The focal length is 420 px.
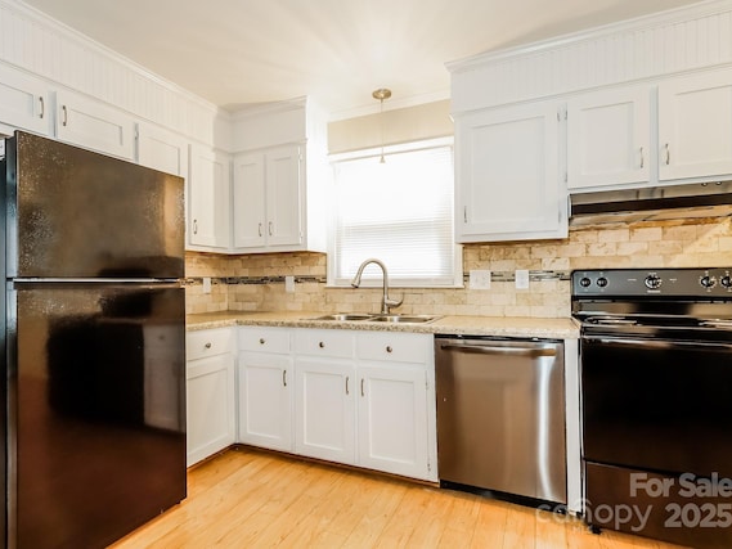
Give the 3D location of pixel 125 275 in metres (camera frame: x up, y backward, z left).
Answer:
(-0.01, -1.76, 1.03)

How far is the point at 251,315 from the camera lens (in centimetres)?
296

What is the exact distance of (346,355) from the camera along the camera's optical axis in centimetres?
242

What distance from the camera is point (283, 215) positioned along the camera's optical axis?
117 inches

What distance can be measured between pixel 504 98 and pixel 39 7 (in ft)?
7.52

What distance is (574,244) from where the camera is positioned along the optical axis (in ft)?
8.17

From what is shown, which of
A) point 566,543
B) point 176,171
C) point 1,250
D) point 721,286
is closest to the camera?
point 1,250

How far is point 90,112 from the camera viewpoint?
214 cm

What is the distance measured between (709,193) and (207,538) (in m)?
2.70

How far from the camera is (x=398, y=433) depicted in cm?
231

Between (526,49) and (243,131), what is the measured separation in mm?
1949

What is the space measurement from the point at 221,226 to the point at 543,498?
101 inches

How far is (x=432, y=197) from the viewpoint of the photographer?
291 cm

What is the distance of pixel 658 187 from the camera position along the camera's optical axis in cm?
209

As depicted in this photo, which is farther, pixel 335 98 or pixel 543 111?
pixel 335 98

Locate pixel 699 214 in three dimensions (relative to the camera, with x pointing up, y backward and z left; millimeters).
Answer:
(299, -2141, -1642)

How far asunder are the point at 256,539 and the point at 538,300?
1.97 meters

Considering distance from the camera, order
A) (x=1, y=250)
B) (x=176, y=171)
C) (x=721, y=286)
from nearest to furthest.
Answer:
1. (x=1, y=250)
2. (x=721, y=286)
3. (x=176, y=171)

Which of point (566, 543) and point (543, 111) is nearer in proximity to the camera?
point (566, 543)

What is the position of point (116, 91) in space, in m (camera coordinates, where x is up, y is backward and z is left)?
(1.01, -2.28, 1.38)

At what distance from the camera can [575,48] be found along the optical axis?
220 cm

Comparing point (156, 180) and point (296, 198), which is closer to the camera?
point (156, 180)

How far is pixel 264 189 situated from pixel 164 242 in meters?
1.20
